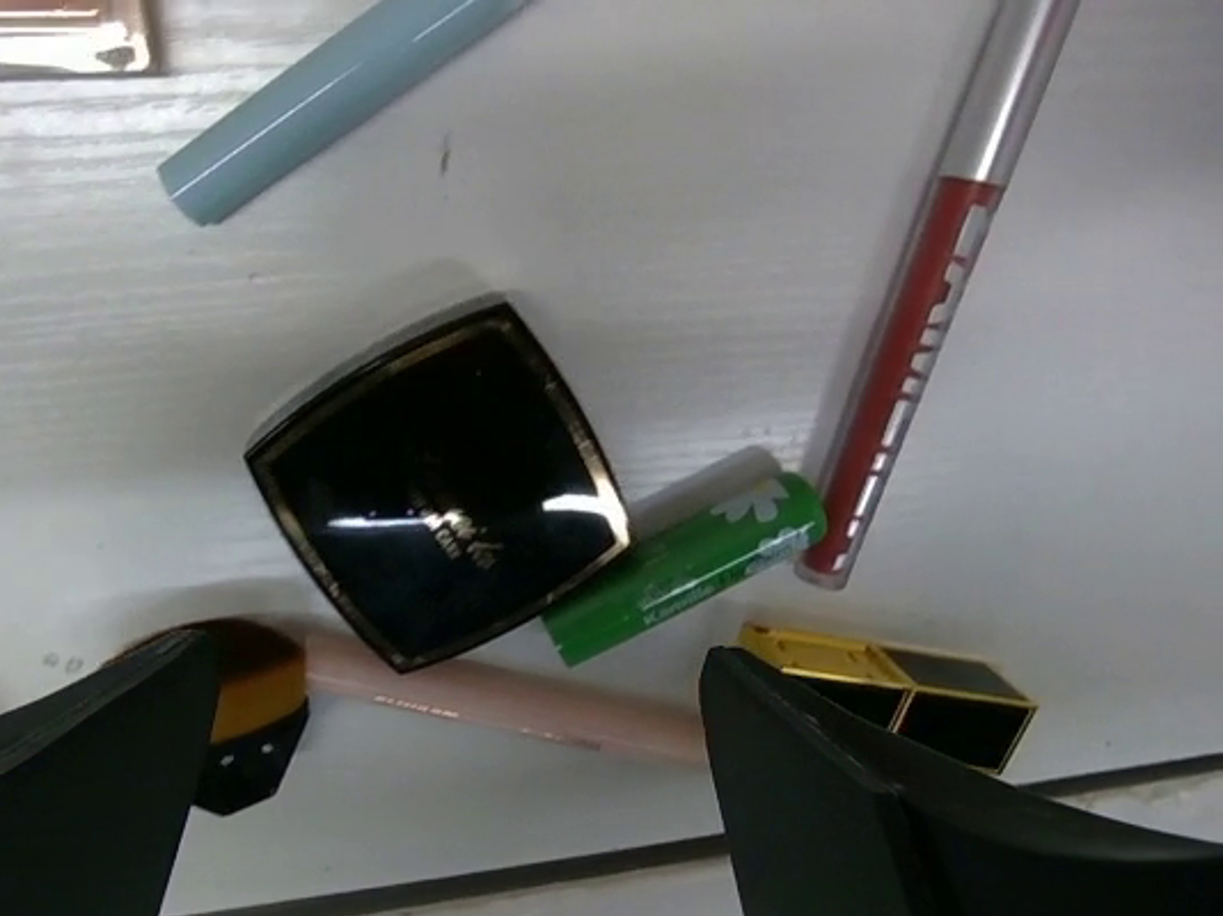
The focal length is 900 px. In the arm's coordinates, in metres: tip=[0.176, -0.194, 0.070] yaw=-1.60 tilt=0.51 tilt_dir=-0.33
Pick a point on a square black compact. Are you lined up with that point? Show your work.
Square black compact: at (436, 482)
Spot straight below the gripper: (429, 556)
Error right in the image ≈ 0.002 m
Error up in the image ≈ 0.017 m
Image right, in the arm's axes = (cos(yaw), sin(yaw)) = (cos(-1.60), sin(-1.60)) = (-0.029, -1.000)
Image up, in the arm's axes = (-sin(yaw), cos(yaw)) = (1.000, -0.029)
Move = error right × image right + error up × image up = 0.002 × (-0.029, -1.000) + 0.017 × (1.000, -0.029) = (0.017, -0.002) m
Target = tip + move = (0.176, -0.194) + (0.017, -0.002) = (0.193, -0.196) m
Distance to move = √(0.017² + (-0.002)²) = 0.017 m
Lined up (within 0.02 m)? 0.017 < 0.02, so yes
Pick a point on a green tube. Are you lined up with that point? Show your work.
Green tube: at (761, 527)
Spot straight below the gripper: (429, 556)
Error right in the image ≈ 0.074 m
Error up in the image ≈ 0.002 m
Image right, in the arm's axes = (cos(yaw), sin(yaw)) = (cos(-1.60), sin(-1.60)) = (-0.029, -1.000)
Image up, in the arm's axes = (-sin(yaw), cos(yaw)) = (1.000, -0.029)
Move = error right × image right + error up × image up = 0.074 × (-0.029, -1.000) + 0.002 × (1.000, -0.029) = (0.000, -0.074) m
Target = tip + move = (0.176, -0.194) + (0.000, -0.074) = (0.176, -0.268) m
Distance to move = √(0.000² + (-0.074)²) = 0.074 m
Lined up (within 0.02 m)? 0.074 ≥ 0.02, so no
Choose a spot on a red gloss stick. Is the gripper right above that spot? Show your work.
Red gloss stick: at (1027, 33)
Spot straight below the gripper: (429, 556)
Error right in the image ≈ 0.123 m
Error up in the image ≈ 0.102 m
Image right, in the arm's axes = (cos(yaw), sin(yaw)) = (cos(-1.60), sin(-1.60)) = (-0.029, -1.000)
Image up, in the arm's axes = (-sin(yaw), cos(yaw)) = (1.000, -0.029)
Move = error right × image right + error up × image up = 0.123 × (-0.029, -1.000) + 0.102 × (1.000, -0.029) = (0.098, -0.126) m
Target = tip + move = (0.176, -0.194) + (0.098, -0.126) = (0.274, -0.320) m
Distance to move = √(0.098² + (-0.126)²) = 0.160 m
Lined up (within 0.02 m)? 0.160 ≥ 0.02, so no
